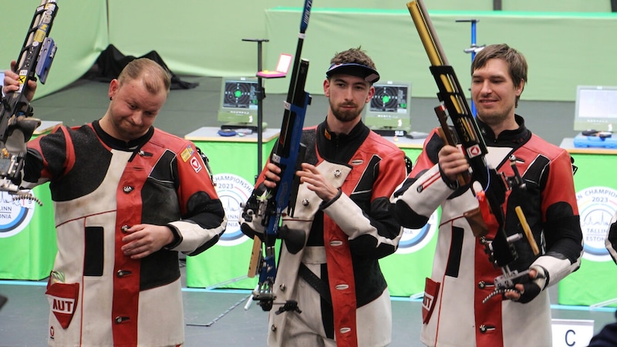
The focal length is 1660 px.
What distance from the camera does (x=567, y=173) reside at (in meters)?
5.71

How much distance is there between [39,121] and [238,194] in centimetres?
624

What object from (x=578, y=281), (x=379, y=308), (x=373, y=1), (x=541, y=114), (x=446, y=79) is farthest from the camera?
(x=373, y=1)

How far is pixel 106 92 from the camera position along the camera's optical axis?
79.2 feet

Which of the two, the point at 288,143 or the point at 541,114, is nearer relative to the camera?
the point at 288,143

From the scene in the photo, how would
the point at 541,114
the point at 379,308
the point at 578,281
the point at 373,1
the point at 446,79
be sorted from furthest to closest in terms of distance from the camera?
the point at 373,1 → the point at 541,114 → the point at 578,281 → the point at 379,308 → the point at 446,79

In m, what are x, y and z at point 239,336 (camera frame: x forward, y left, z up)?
(10.16, 0.42, -1.00)

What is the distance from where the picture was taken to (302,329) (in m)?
6.26

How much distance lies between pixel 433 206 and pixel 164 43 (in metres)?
20.9

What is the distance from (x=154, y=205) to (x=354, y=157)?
85 cm

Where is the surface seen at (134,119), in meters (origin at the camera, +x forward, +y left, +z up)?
(5.80, 0.61, 0.19)

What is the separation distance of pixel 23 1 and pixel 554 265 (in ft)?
51.8

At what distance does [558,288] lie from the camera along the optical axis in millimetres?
11266

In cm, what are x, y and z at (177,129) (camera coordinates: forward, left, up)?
(2002, 158, 53)

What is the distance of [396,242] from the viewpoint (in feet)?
20.4

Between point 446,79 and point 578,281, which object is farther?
point 578,281

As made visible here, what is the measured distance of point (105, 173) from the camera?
5.88 m

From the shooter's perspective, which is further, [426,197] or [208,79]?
[208,79]

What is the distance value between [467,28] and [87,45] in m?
5.82

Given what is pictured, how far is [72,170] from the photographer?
584cm

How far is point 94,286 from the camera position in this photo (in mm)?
5807

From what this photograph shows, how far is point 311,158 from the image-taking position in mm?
6445

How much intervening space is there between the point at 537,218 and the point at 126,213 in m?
1.43
